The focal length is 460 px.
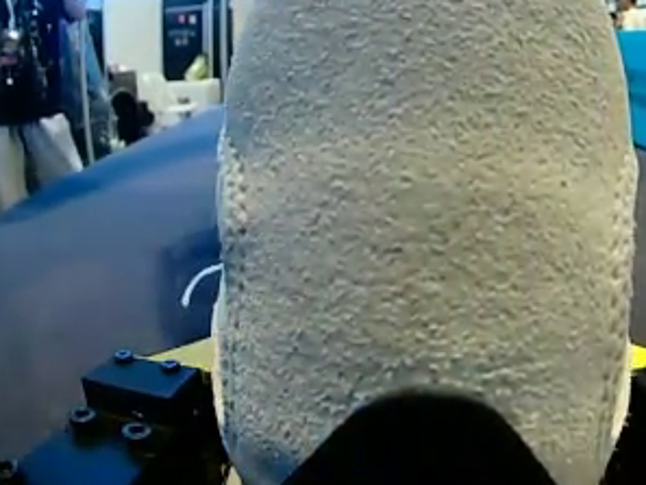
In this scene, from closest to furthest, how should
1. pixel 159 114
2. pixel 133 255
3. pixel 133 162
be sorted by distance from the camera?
pixel 133 255
pixel 133 162
pixel 159 114

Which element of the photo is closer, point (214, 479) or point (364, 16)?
point (364, 16)

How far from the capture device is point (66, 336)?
0.591 ft

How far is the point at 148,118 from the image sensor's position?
3799mm

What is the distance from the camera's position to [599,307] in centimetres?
5.4

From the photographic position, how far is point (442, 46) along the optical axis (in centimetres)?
5.4

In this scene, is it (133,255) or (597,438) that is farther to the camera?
(133,255)

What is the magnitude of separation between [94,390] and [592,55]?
106 mm

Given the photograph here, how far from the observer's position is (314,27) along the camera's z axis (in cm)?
5.9

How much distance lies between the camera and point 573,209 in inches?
2.12

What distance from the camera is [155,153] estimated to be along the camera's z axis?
52.4 centimetres

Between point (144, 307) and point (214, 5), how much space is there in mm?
4491

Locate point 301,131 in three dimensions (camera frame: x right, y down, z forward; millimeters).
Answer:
(-3, -15, 61)

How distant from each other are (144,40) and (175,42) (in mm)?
320

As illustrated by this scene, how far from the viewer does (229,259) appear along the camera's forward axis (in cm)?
6.8

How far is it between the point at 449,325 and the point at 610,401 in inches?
1.17

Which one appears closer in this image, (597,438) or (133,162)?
(597,438)

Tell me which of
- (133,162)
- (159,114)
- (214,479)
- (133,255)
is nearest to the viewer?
(214,479)

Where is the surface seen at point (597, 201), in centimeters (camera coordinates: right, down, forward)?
(3.7, -0.5, 5.4)

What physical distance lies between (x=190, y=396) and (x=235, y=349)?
2.7 centimetres

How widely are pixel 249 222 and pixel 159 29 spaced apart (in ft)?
15.509

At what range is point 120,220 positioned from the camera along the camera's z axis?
31.2 cm

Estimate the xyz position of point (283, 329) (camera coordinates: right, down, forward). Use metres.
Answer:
(-0.006, 0.012, 0.062)
